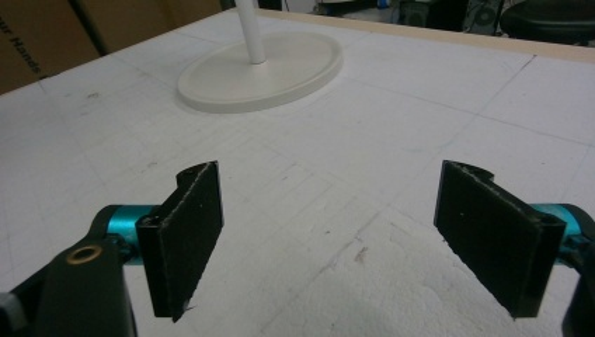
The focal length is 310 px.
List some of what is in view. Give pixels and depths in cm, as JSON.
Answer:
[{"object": "table", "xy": [423, 106], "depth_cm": 26.7}]

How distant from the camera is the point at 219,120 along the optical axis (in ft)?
1.01

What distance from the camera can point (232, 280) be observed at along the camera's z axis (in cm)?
16.9

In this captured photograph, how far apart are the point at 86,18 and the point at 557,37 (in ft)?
6.03

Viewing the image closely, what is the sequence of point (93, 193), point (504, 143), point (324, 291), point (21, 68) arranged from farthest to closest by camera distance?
point (21, 68) > point (93, 193) > point (504, 143) > point (324, 291)

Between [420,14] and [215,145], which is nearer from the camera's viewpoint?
[215,145]

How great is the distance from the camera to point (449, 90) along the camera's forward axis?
0.28m

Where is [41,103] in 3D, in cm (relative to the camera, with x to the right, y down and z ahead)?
(-36.9, -9.4, 43.7)

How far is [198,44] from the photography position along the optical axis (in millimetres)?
524

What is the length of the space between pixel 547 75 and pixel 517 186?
0.16m

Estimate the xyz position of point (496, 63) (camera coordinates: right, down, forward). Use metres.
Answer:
(0.199, -0.104, 0.302)

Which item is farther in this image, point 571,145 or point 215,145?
point 215,145

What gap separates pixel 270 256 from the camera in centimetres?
17.7

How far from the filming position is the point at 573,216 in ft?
0.23

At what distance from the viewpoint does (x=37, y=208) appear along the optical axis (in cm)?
24.9

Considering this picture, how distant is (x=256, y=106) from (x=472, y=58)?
23.2cm

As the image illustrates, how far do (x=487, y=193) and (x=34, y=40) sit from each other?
5.922 ft

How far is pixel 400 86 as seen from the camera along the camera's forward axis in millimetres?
299
